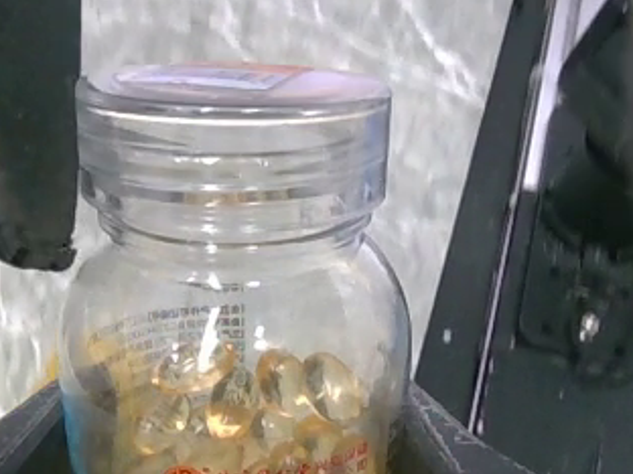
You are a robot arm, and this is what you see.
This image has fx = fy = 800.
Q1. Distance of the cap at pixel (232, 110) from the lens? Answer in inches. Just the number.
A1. 3.4

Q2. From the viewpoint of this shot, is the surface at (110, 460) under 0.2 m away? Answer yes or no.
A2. yes

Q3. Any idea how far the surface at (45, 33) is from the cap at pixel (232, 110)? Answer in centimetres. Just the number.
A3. 3.2

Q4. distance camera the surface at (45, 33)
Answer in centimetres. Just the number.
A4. 10.1

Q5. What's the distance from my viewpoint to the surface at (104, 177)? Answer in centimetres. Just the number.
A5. 9.0

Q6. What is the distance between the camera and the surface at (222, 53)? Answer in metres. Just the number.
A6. 0.556

